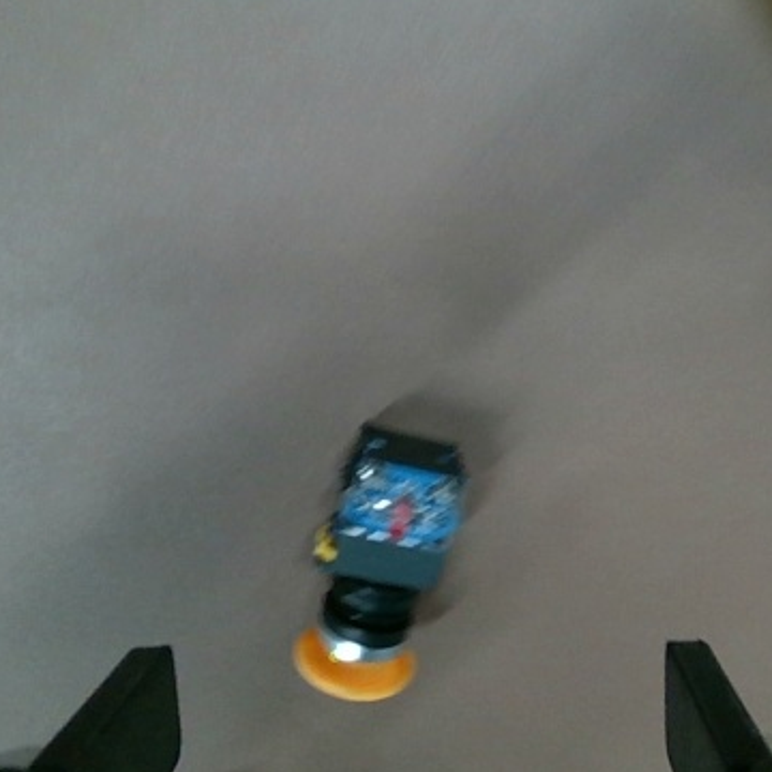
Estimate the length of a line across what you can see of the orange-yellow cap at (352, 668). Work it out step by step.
Actual size ≈ 3.7 cm
Opposite edges: (294, 655), (407, 682)
Size in pixels = √((407 − 294)² + (682 − 655)²) = 116 px
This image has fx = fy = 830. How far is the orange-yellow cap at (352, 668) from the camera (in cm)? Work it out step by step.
Depth = focal length × actual size ÷ size in pixels = 830 × 3.7 ÷ 116 = 26.5 cm
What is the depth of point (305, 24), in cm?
22.6
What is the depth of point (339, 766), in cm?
30.8
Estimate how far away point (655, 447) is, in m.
0.280
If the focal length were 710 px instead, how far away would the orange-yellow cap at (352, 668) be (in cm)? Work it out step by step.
Depth = focal length × actual size ÷ size in pixels = 710 × 3.7 ÷ 116 = 22.6 cm
